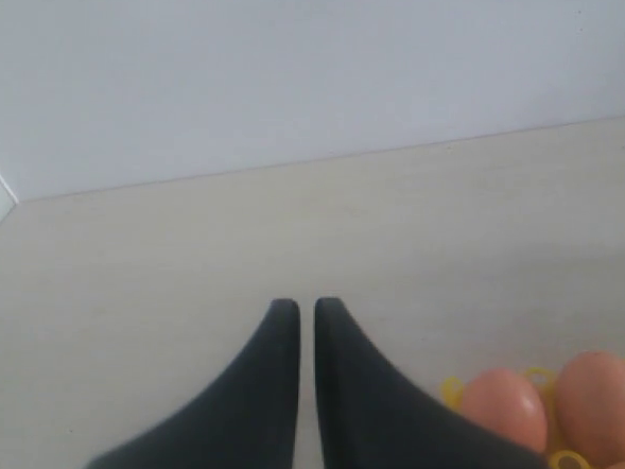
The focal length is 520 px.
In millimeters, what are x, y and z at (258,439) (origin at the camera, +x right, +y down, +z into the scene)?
(-6, 24, 62)

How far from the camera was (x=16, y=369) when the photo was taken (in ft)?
1.417

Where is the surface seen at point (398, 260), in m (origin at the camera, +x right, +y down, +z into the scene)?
(0.071, 0.021, 0.431)

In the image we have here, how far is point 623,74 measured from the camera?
0.488m

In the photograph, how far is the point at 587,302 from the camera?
14.16 inches

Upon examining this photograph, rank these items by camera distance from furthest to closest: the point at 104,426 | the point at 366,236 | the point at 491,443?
the point at 366,236, the point at 104,426, the point at 491,443

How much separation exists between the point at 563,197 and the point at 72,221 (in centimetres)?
50.9

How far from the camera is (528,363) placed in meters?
0.335

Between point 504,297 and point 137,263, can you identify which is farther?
point 137,263

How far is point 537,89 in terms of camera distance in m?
0.506

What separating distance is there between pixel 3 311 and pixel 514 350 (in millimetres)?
446

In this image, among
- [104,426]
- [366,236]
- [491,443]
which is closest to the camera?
[491,443]

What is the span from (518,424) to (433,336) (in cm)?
11.7

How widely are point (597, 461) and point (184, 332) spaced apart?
295mm

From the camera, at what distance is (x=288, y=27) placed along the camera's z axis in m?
0.488

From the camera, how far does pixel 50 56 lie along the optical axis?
1.716ft

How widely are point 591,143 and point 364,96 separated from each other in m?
0.218

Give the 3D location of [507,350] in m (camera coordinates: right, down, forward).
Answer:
(0.127, 0.075, 0.345)

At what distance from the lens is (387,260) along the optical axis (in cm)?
43.4

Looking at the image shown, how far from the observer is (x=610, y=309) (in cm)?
35.2

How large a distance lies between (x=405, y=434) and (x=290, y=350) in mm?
31

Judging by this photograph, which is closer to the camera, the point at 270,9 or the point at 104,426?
the point at 104,426

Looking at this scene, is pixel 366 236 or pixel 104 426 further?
pixel 366 236
